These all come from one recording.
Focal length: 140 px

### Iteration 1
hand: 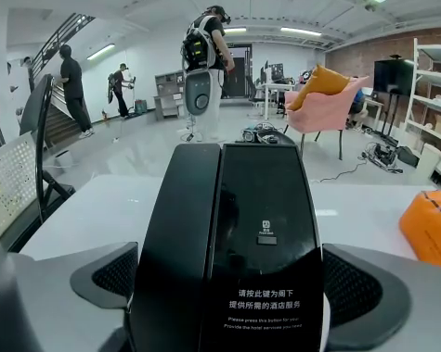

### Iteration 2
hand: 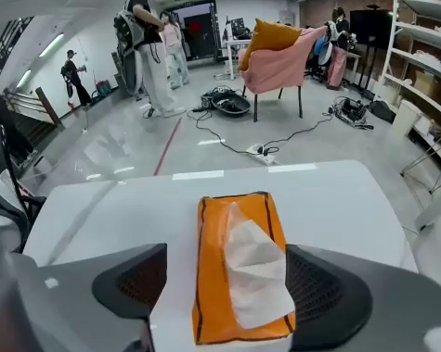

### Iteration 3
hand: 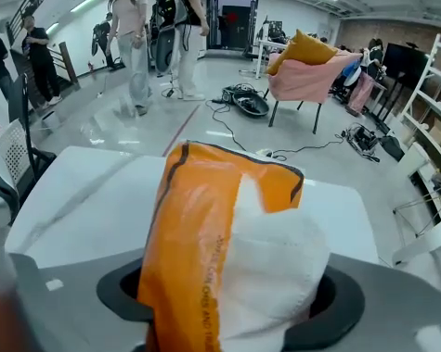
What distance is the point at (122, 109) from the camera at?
155.3 centimeters
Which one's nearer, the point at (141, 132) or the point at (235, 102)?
The point at (141, 132)
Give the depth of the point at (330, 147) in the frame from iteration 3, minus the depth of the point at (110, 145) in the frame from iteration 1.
-106.4 centimeters
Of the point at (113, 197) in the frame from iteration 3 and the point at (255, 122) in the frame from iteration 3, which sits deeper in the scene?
The point at (255, 122) in the frame from iteration 3
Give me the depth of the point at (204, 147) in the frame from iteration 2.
108.0 centimeters
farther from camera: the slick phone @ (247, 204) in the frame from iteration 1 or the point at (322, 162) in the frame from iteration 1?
The point at (322, 162) in the frame from iteration 1
